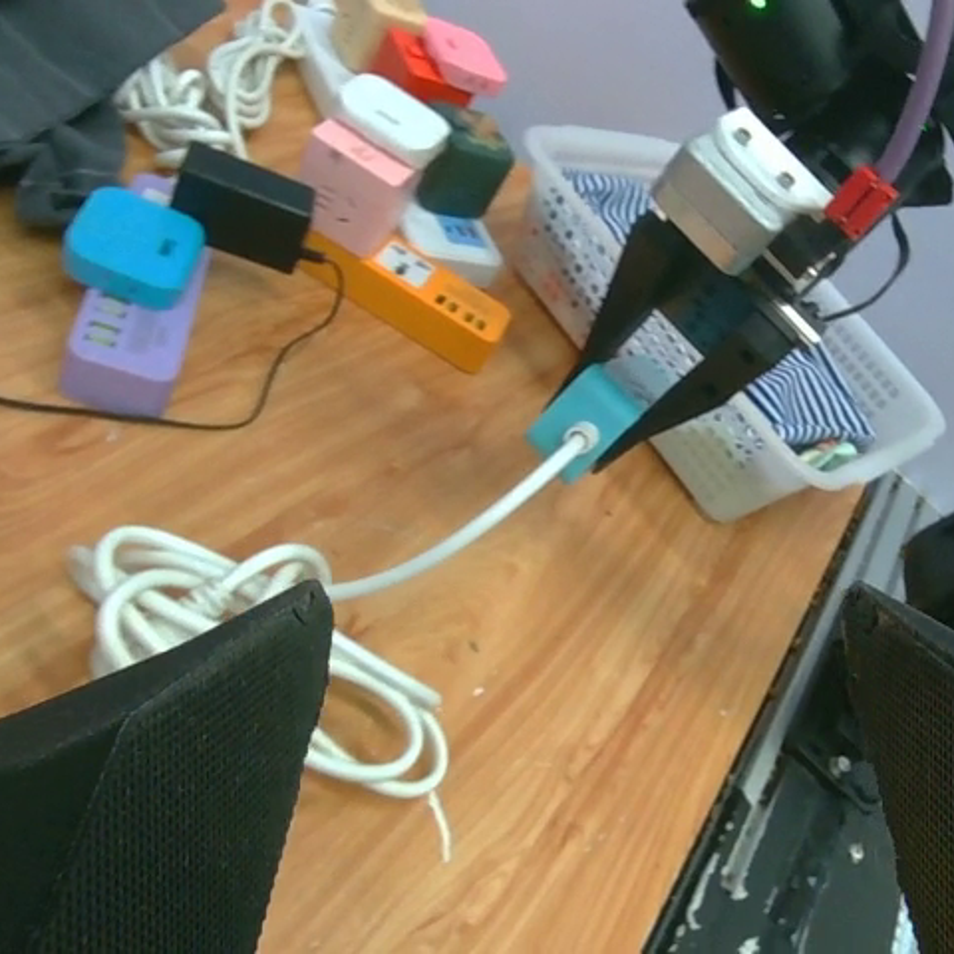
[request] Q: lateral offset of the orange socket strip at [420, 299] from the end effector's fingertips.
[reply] 4.5 inches left
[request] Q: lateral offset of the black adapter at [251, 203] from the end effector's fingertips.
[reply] 7.4 inches left
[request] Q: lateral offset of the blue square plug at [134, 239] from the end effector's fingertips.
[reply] 9.2 inches left
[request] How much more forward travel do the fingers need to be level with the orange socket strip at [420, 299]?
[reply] 14.5 inches
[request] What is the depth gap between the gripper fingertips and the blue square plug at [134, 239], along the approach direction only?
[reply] 11.3 inches
